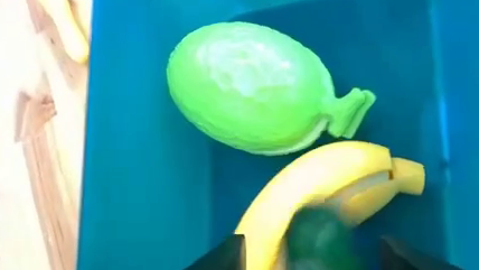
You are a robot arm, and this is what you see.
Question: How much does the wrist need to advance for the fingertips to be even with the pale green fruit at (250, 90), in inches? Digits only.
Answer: 1.5

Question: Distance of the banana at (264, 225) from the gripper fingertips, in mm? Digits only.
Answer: 19

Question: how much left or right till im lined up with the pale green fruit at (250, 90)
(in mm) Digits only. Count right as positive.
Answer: -24

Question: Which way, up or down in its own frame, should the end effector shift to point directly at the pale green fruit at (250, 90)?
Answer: up

